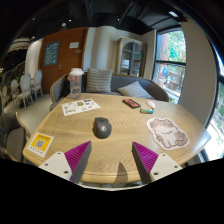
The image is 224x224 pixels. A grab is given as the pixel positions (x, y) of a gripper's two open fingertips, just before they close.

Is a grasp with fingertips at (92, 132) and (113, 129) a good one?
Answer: Yes

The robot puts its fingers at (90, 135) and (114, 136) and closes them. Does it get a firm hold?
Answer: No

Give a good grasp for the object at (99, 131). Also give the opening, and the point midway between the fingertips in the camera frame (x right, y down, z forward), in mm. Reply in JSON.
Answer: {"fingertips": [[91, 130], [112, 127]], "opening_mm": 90, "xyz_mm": [-39, 70, 348]}

